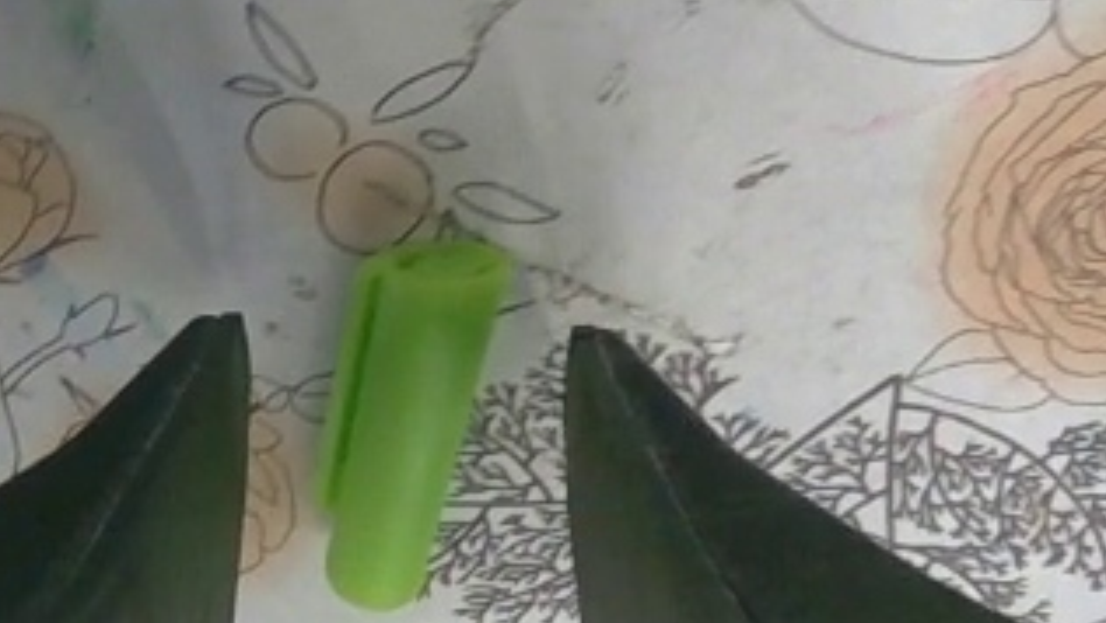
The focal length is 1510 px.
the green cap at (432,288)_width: 0.014 m.
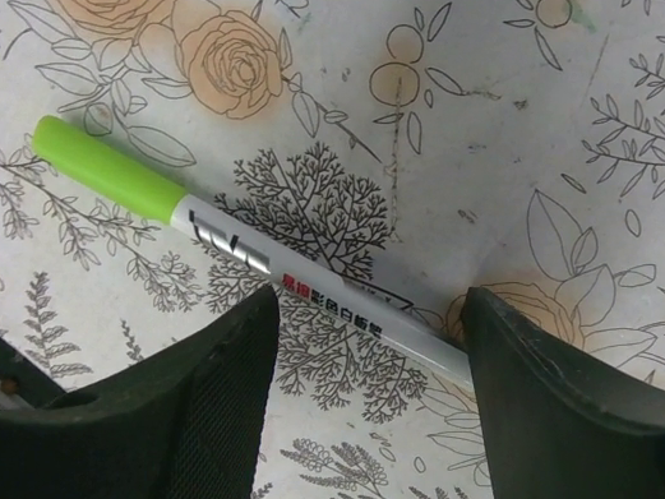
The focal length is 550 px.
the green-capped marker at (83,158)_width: 0.012 m.
